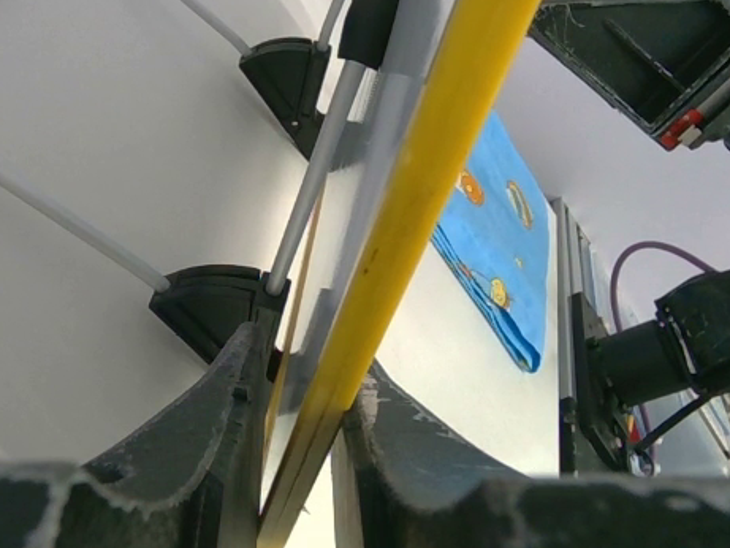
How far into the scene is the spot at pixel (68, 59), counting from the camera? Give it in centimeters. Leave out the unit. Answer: 23.1
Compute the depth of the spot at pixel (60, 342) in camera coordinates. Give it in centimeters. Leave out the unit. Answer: 18.4
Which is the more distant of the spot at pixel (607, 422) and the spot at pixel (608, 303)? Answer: spot at pixel (608, 303)
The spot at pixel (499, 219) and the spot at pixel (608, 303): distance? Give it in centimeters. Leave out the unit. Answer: 34.1
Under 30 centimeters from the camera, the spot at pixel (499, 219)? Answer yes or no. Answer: no
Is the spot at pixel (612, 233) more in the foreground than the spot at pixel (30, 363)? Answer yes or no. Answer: no
